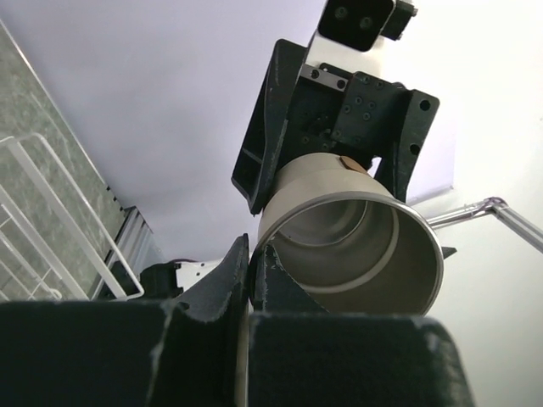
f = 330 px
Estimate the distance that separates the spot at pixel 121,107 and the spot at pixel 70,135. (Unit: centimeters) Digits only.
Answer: 11.7
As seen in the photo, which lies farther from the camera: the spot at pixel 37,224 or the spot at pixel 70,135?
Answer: spot at pixel 70,135
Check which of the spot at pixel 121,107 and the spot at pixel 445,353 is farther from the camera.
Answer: spot at pixel 121,107
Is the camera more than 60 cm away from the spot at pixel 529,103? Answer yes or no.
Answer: Yes.
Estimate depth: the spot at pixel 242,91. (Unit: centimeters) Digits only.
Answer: 71.2
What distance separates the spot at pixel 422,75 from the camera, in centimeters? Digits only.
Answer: 73.5
